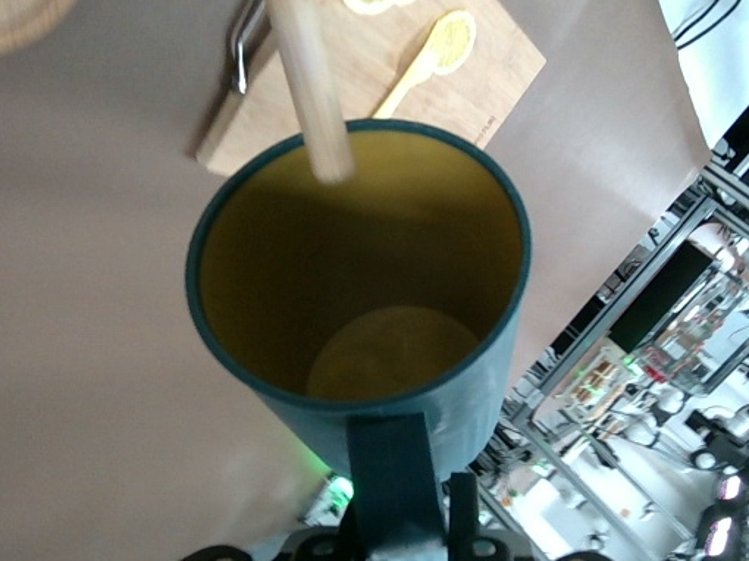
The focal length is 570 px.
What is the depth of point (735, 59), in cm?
114.7
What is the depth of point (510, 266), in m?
0.16
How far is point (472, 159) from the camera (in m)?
0.15
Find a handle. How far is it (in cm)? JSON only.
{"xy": [322, 156], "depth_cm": 13.8}
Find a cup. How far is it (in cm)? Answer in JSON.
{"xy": [357, 300], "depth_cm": 21.6}
